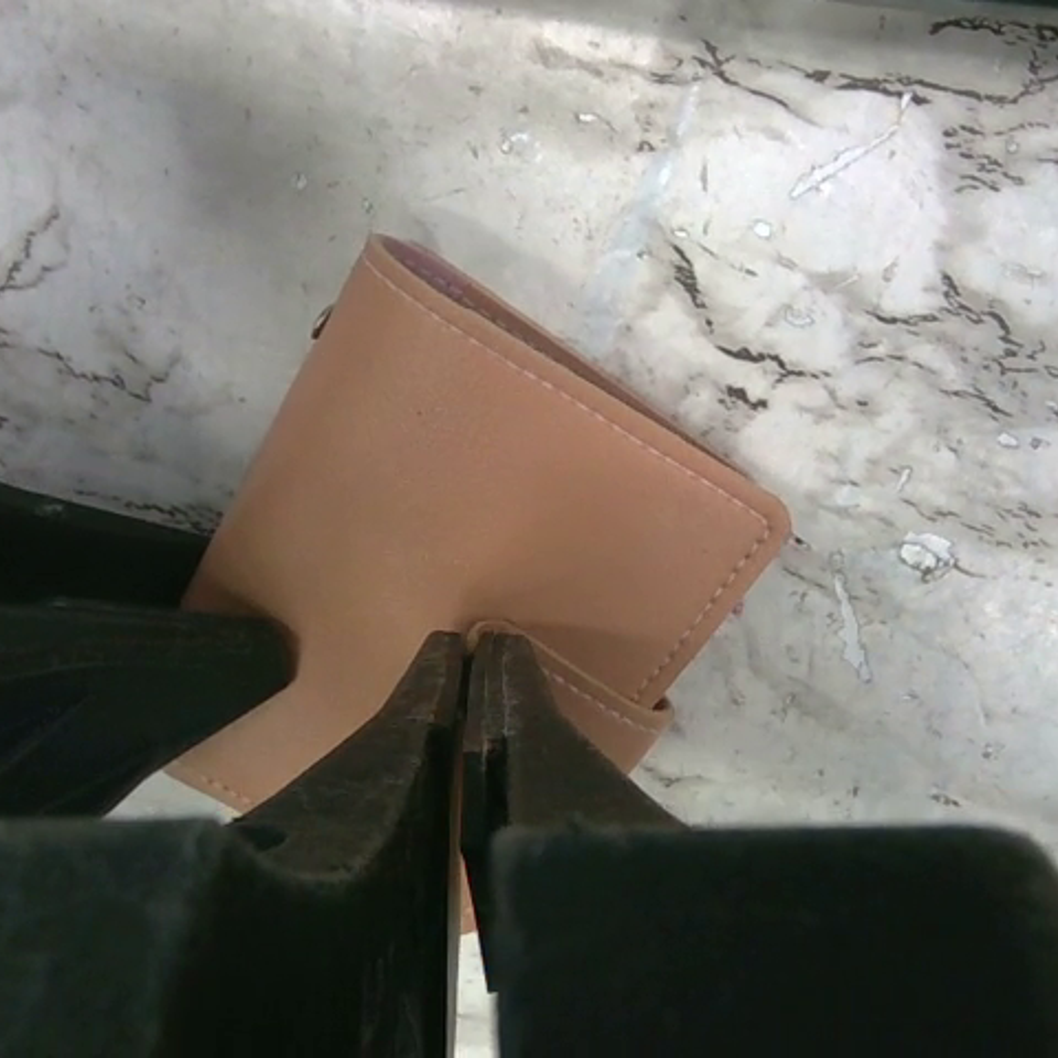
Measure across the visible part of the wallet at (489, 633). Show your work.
True size ≈ 8.0 cm
Endpoints: (246, 478), (653, 738)
Size in the image = √((653 − 246)² + (738 − 478)²) = 483 px
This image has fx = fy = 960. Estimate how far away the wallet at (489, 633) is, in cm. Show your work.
Depth = focal length × true size ÷ size in the image = 960 × 8.0 ÷ 483 = 15.9 cm
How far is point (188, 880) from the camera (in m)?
0.032
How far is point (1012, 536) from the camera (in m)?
0.150
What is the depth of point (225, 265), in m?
0.163
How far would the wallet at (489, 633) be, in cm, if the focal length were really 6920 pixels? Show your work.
Depth = focal length × true size ÷ size in the image = 6920 × 8.0 ÷ 483 = 114.6 cm
